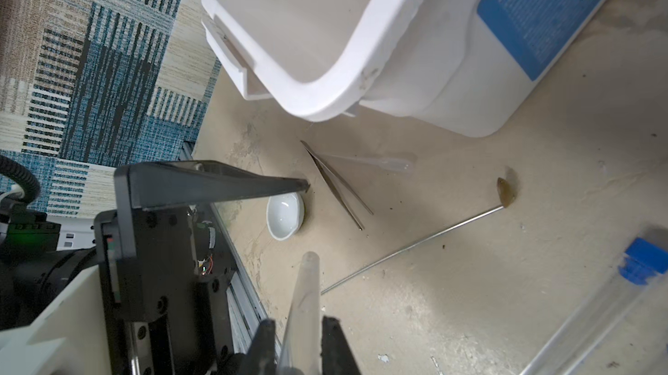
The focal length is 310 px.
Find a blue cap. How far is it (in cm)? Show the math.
Location: (648, 260)
Edges: (635, 283), (655, 245)
Size in pixels = √((655 - 635)² + (283 - 245)²) = 43 px
Physical size ≈ 2.0 cm
Distance from the camera = focal length × physical size / size in pixels = 310 × 2.0 / 43 = 14.4 cm
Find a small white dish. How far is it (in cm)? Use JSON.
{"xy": [286, 211], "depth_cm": 39.2}
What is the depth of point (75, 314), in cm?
12.6
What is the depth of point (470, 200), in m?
0.23
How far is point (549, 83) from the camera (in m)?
0.21
